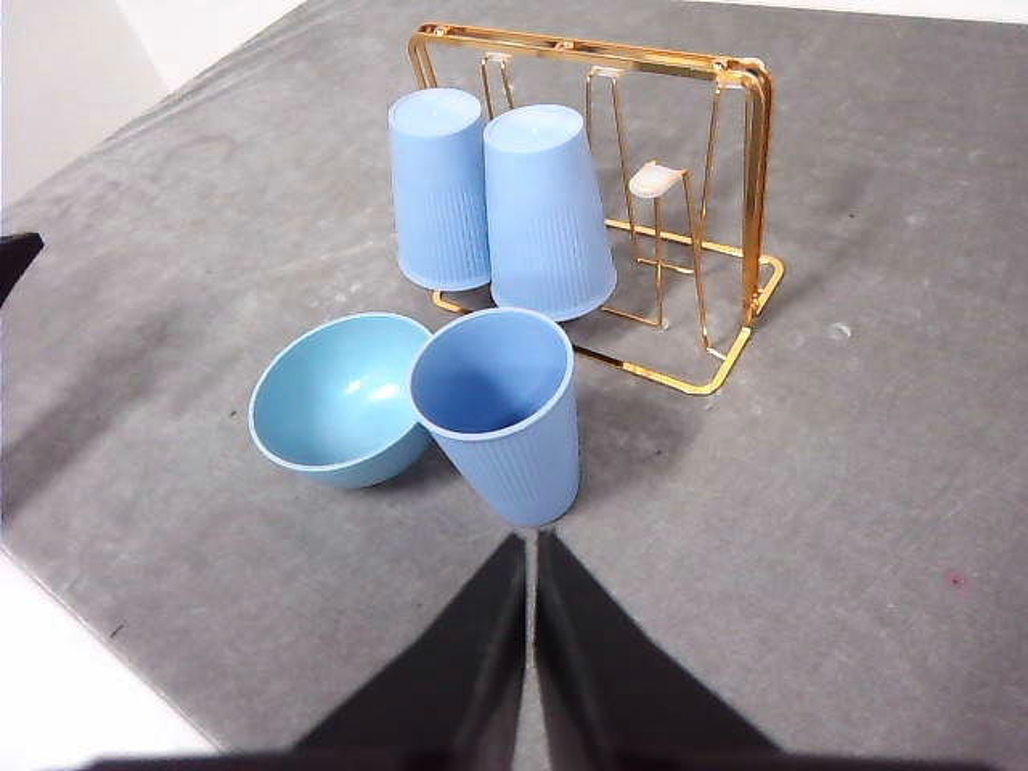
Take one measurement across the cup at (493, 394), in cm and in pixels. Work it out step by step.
Actual size ~ 11.3 cm
Edges: (489, 310), (499, 516)
Size in the image = sqrt((499 - 489)**2 + (516 - 310)**2) = 206 px
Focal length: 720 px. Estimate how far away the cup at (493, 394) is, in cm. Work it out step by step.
Depth = focal length * actual size / size in the image = 720 * 11.3 / 206 = 39.5 cm
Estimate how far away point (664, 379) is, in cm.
45.3
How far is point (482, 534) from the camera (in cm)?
41.3
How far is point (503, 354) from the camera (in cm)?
38.7
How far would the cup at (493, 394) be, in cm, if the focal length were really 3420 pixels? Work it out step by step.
Depth = focal length * actual size / size in the image = 3420 * 11.3 / 206 = 187.6 cm
